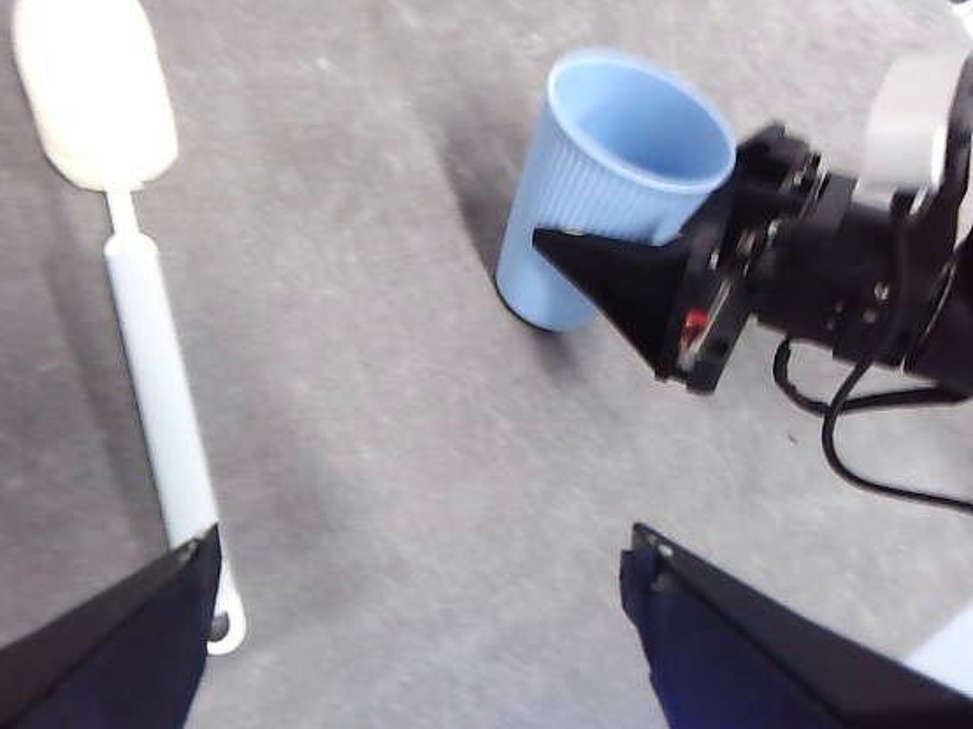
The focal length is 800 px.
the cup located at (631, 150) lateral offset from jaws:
right: 3.9 inches
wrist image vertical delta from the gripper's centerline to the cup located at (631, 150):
up: 1.8 inches
